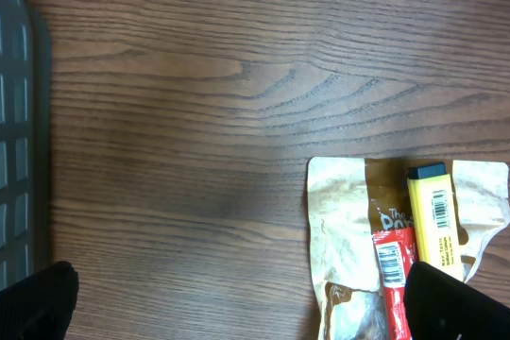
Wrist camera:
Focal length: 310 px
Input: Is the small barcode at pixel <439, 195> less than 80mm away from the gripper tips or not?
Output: No
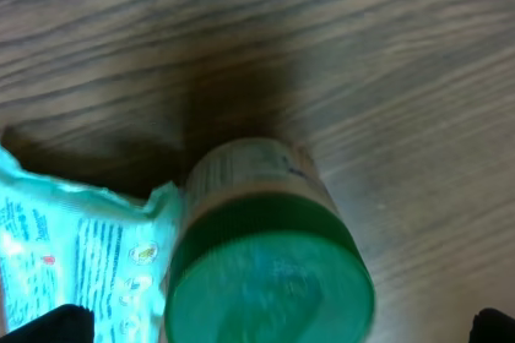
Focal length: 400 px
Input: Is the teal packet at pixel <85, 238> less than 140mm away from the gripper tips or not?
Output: Yes
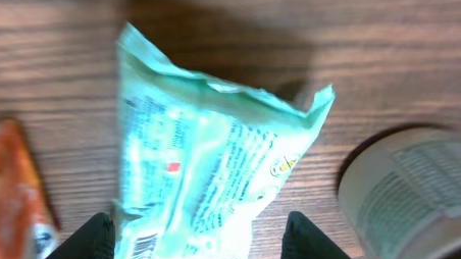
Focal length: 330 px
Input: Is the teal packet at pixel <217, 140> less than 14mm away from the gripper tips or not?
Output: No
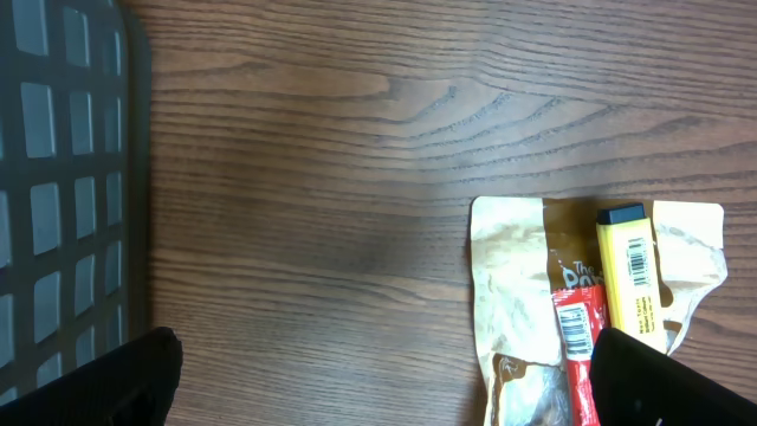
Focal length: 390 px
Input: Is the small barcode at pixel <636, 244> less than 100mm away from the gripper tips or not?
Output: No
